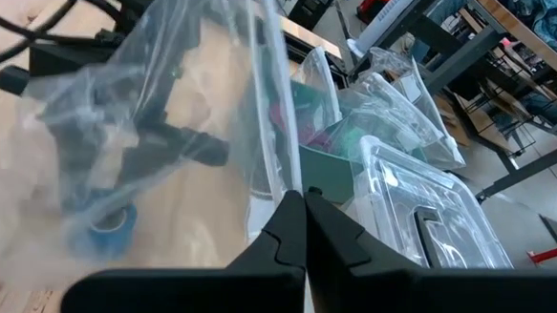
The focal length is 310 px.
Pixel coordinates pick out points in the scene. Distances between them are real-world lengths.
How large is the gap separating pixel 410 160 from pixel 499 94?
2.285 meters

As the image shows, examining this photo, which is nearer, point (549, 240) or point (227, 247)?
point (227, 247)

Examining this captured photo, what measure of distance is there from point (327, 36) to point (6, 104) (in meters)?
2.773

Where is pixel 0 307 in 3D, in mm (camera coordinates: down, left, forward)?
(110, 202, 220)

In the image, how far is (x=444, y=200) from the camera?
34.5 centimetres

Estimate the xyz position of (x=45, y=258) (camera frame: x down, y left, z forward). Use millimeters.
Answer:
(84, 193, 251)

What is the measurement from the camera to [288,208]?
89 mm

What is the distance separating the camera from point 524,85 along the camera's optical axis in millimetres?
2117

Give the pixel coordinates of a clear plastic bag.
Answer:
(188,129)

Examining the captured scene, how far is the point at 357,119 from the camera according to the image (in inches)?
16.64

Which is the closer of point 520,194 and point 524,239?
point 524,239

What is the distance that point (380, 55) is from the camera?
1785mm

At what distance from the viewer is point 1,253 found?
0.239m

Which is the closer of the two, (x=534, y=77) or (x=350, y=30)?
(x=534, y=77)

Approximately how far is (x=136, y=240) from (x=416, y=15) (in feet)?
6.405

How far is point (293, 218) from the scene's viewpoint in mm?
82

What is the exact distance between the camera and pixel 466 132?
6.695 feet

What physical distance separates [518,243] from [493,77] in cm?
117.9
